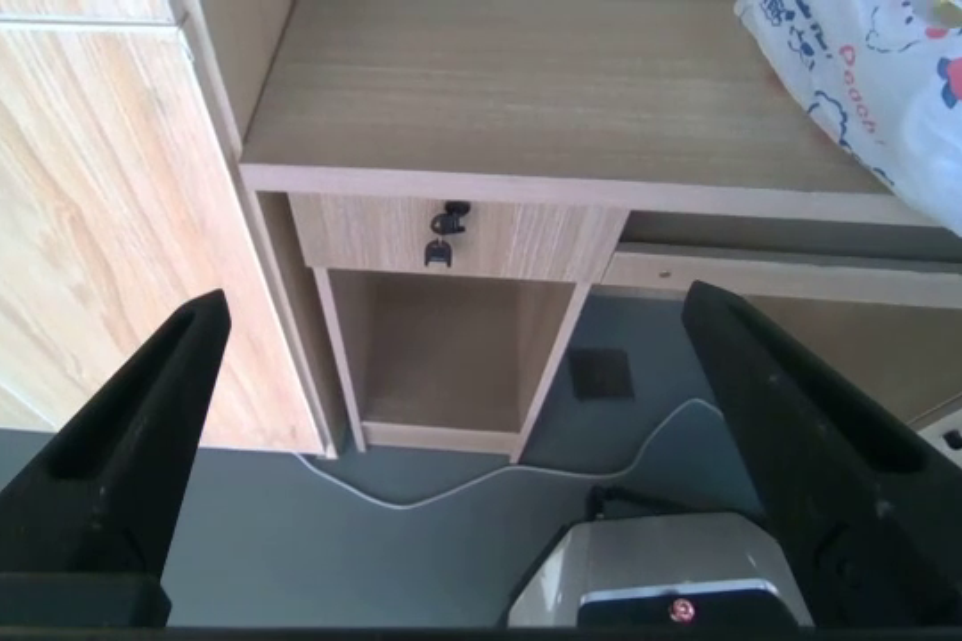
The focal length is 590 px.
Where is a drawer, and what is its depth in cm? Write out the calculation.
Pixel: (524, 241)
Endpoints: (298, 231), (613, 245)
Size in the image = √((613 - 298)² + (245 - 231)²) = 315 px
Actual size ≈ 29.6 cm
Depth = focal length · actual size / size in the image = 590 · 29.6 / 315 = 55.4 cm
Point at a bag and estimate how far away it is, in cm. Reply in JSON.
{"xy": [868, 56], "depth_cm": 40.1}
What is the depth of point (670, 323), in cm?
124.2
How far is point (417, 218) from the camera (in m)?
0.525
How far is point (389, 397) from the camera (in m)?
1.030
